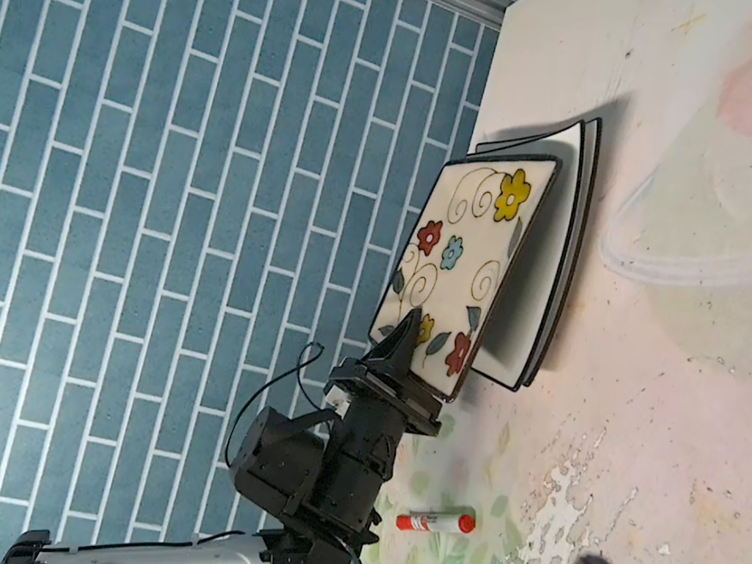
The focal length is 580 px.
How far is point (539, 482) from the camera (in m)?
0.471
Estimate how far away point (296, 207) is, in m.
0.768
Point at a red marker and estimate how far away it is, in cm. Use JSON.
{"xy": [448, 522], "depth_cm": 56.5}
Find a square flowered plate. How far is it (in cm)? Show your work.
Position in the image: (454, 268)
Opposite edges: (411, 364), (502, 159)
Span in pixels = √((502 - 411)² + (364 - 159)²) = 224 px
Actual span ≈ 19.6 cm
Distance = focal length × actual span / span in pixels = 580 × 19.6 / 224 = 50.8 cm
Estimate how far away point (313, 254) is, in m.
0.777
